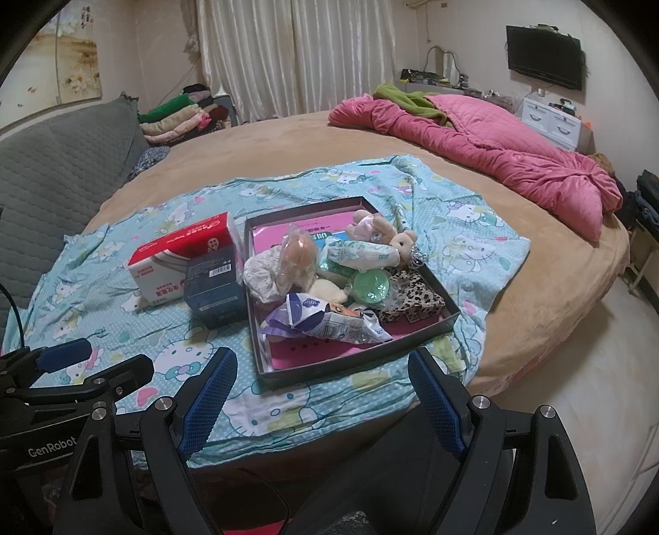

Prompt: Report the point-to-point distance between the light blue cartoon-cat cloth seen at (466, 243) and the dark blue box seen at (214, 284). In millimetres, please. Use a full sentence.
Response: Measured point to point, the light blue cartoon-cat cloth seen at (466, 243) and the dark blue box seen at (214, 284) are 379mm apart.

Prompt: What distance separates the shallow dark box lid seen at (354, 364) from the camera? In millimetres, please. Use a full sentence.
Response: The shallow dark box lid seen at (354, 364) appears at a camera distance of 244mm.

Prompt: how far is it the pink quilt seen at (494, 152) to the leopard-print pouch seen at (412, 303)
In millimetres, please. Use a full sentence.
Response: The 3D distance between the pink quilt seen at (494, 152) and the leopard-print pouch seen at (412, 303) comes to 643mm.

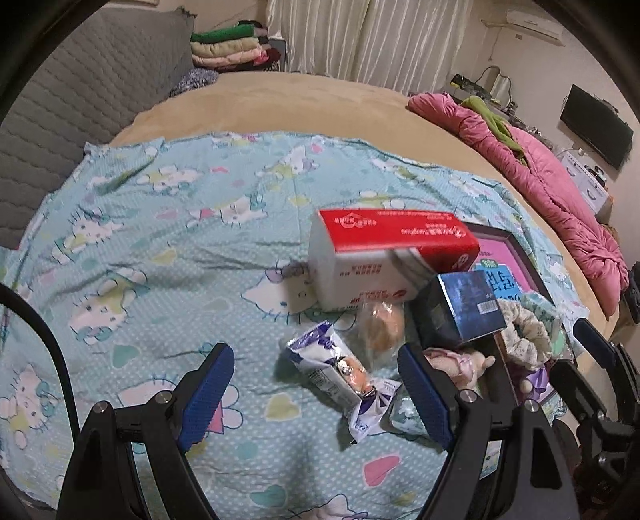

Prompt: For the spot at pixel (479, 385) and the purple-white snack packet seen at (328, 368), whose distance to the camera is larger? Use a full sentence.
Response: Comparing the spot at pixel (479, 385) with the purple-white snack packet seen at (328, 368), the object at greater depth is the spot at pixel (479, 385).

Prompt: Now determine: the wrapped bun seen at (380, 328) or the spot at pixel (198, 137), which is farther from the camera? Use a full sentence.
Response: Measured from the camera, the farther of the wrapped bun seen at (380, 328) and the spot at pixel (198, 137) is the spot at pixel (198, 137).

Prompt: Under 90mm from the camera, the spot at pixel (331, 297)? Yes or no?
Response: No.

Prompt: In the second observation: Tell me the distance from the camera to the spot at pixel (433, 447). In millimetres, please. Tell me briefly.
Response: The scene depth at the spot at pixel (433, 447) is 173mm.

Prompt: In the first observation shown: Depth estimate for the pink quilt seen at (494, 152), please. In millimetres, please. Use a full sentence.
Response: The distance between the lens and the pink quilt seen at (494, 152) is 556mm.

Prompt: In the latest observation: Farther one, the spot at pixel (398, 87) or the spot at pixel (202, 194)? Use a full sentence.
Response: Looking at the spot at pixel (398, 87) and the spot at pixel (202, 194), the one further back is the spot at pixel (398, 87).

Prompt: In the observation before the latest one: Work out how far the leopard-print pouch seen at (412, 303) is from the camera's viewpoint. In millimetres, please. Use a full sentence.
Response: Along the camera's viewing axis, the leopard-print pouch seen at (412, 303) is 263mm out.

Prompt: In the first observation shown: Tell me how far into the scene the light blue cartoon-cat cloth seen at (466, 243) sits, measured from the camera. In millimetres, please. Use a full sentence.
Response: From where the picture was taken, the light blue cartoon-cat cloth seen at (466, 243) is about 372mm away.

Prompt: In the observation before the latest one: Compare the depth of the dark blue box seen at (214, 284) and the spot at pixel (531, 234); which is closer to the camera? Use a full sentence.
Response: Checking the dark blue box seen at (214, 284) against the spot at pixel (531, 234), the one with less depth is the dark blue box seen at (214, 284).

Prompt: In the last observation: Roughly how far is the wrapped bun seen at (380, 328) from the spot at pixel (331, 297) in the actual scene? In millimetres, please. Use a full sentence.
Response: The 3D distance between the wrapped bun seen at (380, 328) and the spot at pixel (331, 297) comes to 55mm.

